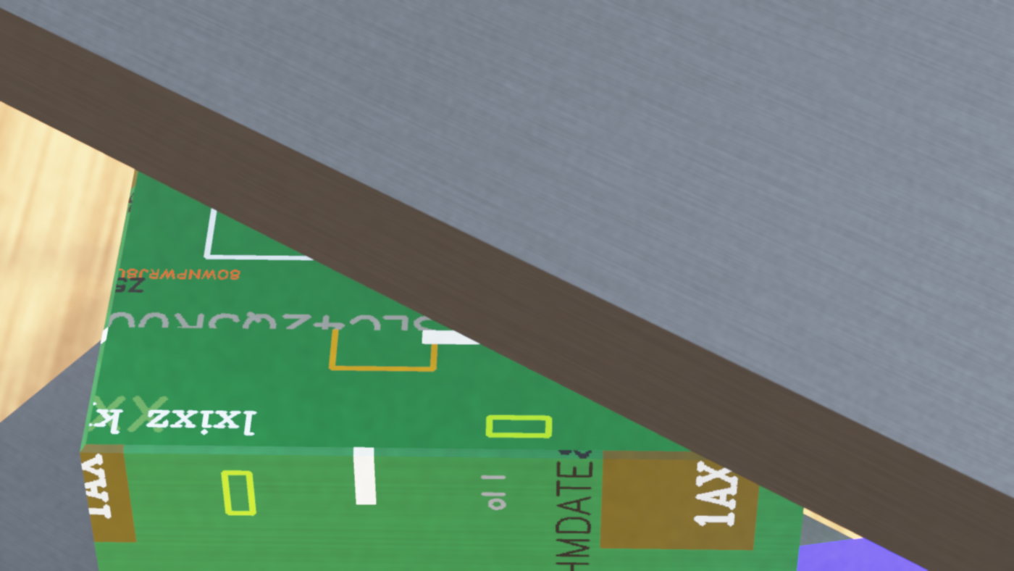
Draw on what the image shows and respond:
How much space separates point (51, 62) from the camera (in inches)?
10.51

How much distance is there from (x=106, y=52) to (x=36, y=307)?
0.386m

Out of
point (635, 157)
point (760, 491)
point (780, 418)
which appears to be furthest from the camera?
point (760, 491)

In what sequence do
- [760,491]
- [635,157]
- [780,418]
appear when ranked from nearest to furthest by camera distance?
[780,418], [635,157], [760,491]

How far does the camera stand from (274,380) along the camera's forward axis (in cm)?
35.8

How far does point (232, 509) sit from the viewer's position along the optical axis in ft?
1.168

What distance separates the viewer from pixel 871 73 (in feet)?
0.849

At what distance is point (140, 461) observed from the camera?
350 millimetres

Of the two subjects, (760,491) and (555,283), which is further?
(760,491)

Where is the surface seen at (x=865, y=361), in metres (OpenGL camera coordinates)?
(0.032, -0.007, -0.228)

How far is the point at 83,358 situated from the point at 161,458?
262mm

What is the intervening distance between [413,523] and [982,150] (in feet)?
0.429

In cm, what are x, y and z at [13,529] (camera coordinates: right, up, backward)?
(-10.8, -5.3, -56.6)

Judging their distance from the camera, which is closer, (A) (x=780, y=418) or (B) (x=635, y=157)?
(A) (x=780, y=418)

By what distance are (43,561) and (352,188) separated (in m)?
0.331

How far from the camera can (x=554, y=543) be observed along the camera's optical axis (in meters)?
0.359

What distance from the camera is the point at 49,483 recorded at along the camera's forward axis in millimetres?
576

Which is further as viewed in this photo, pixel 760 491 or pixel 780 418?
pixel 760 491

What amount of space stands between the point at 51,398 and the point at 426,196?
0.366 m

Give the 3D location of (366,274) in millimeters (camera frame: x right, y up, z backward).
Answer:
(-14, 1, -254)

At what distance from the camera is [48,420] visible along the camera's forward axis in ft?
1.939

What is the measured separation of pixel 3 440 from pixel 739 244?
0.374 meters

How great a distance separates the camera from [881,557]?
509 millimetres
